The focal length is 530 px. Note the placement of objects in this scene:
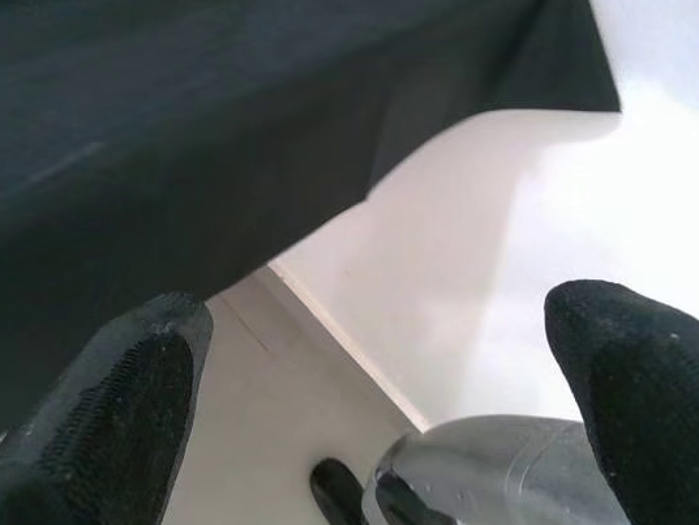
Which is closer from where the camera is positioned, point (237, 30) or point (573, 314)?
point (573, 314)

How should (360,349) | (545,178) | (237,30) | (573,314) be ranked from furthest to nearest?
(360,349), (545,178), (237,30), (573,314)

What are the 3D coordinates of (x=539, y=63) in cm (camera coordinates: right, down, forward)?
(13.7, -14.4, 38.4)

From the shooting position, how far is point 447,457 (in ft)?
1.327

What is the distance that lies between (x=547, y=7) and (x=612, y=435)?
1.130 feet

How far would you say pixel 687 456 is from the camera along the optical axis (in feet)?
0.224

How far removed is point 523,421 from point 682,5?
282 mm

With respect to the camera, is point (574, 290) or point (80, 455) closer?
point (80, 455)

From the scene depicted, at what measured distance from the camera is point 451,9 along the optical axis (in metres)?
0.271

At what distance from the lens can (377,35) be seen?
239 mm

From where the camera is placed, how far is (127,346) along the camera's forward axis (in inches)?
2.99

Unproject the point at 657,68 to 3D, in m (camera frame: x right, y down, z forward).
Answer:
(0.206, -0.130, 0.355)

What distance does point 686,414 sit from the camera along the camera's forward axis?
6.8 cm

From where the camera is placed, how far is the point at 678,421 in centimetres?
6.9

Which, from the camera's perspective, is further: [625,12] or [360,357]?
[360,357]

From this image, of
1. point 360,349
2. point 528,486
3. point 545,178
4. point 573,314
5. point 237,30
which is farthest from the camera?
point 360,349

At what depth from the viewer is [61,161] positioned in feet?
0.510

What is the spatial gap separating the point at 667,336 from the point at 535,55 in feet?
1.164

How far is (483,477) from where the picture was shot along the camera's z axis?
0.364 m

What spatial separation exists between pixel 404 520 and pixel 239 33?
413mm

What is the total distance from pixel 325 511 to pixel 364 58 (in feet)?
2.437

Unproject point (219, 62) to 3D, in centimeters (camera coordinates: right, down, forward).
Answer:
(-4.9, -7.5, 19.8)

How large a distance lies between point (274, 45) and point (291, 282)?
693 millimetres
